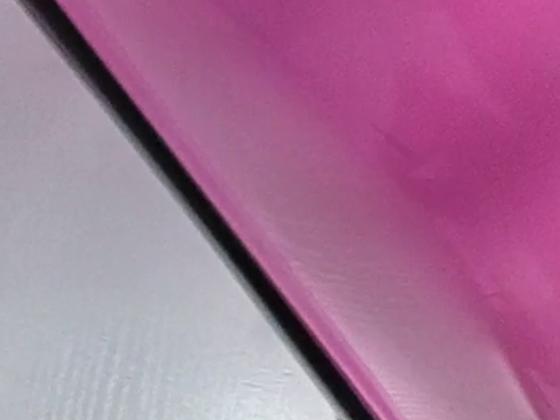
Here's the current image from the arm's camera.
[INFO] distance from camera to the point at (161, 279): 9.8 in
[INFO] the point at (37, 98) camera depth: 9.5 in
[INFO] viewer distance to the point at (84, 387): 9.4 in
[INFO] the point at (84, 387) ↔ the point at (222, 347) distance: 2.7 in
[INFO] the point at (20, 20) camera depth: 9.5 in
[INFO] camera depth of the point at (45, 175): 9.5 in
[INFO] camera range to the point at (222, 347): 10.0 in
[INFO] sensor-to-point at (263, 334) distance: 10.1 in
